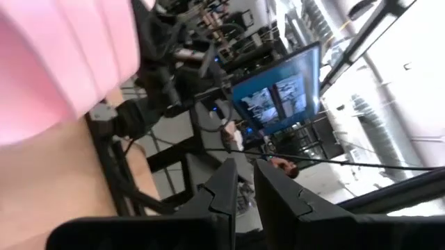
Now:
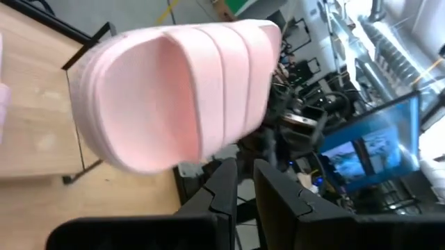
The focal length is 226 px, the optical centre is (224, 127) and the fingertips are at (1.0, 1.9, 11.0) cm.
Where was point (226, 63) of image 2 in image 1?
out of view
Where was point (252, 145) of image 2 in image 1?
[148, 84]
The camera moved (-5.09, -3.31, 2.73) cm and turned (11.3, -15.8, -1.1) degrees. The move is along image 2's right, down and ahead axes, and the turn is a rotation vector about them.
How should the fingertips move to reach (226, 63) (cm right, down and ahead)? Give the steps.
Same point in image 1: out of view, so can't triangulate
Depth by eye ≈ 13.6 cm
Right of the camera = (x - centre x) · depth / focal length = (226 - 224) · 13.6 / 226 = 0.1 cm
Down from the camera = (y - centre y) · depth / focal length = (63 - 127) · 13.6 / 226 = -3.9 cm
Offset = (right, down, depth) - fingertips = (0.1, -3.9, 13.6) - (1.0, 1.9, 11.0) = (-0.9, -5.8, 2.6) cm
Between the fingers? no
